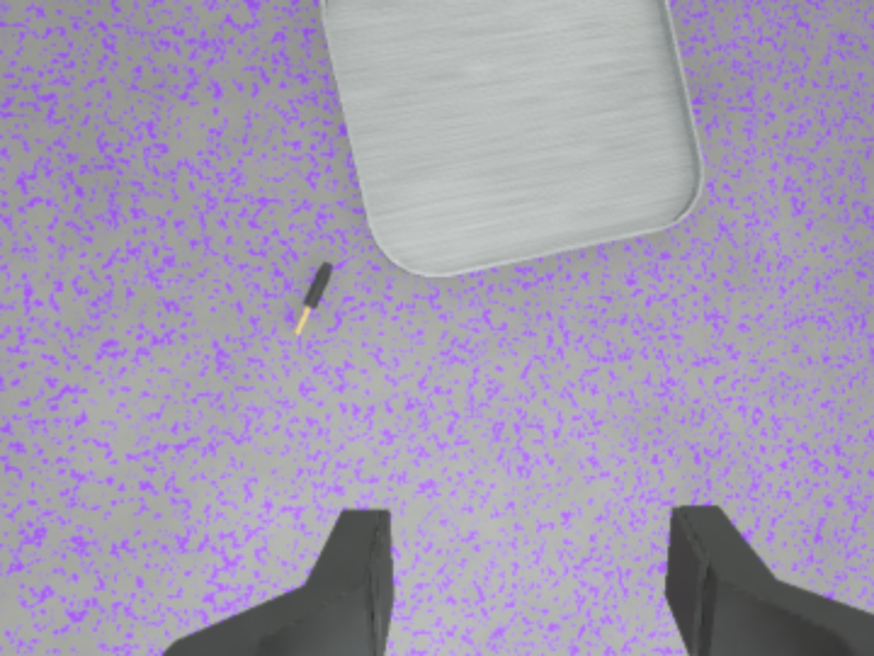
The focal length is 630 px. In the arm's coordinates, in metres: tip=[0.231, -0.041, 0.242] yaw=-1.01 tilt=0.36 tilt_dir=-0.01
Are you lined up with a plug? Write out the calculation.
Plug: pixel (314, 295)
Spot straight below the gripper: (409, 399)
Offset right in the image ≈ -0.056 m
Offset up in the image ≈ 0.063 m
Image right, in the arm's axes = (cos(yaw), sin(yaw)) = (cos(-1.01), sin(-1.01)) = (0.532, -0.847)
Image up, in the arm's axes = (-sin(yaw), cos(yaw)) = (0.847, 0.532)
Move = offset right × image right + offset up × image up = -0.056 × (0.532, -0.847) + 0.063 × (0.847, 0.532) = (0.024, 0.081) m
New position = tip + move = (0.231, -0.041) + (0.024, 0.081) = (0.255, 0.040) m
Length of the move = √(0.024² + 0.081²) = 0.084 m
Lined up (within 0.02 m)? 0.084 ≥ 0.02, so no
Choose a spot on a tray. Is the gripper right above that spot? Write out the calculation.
Tray: pixel (511, 95)
Spot straight below the gripper: (409, 399)
Offset right in the image ≈ 0.067 m
Offset up in the image ≈ 0.191 m
Image right, in the arm's axes = (cos(yaw), sin(yaw)) = (cos(-1.01), sin(-1.01)) = (0.532, -0.847)
Image up, in the arm's axes = (-sin(yaw), cos(yaw)) = (0.847, 0.532)
Move = offset right × image right + offset up × image up = 0.067 × (0.532, -0.847) + 0.191 × (0.847, 0.532) = (0.197, 0.045) m
New position = tip + move = (0.231, -0.041) + (0.197, 0.045) = (0.428, 0.004) m
Length of the move = √(0.197² + 0.045²) = 0.202 m
Lined up (within 0.02 m)? 0.202 ≥ 0.02, so no
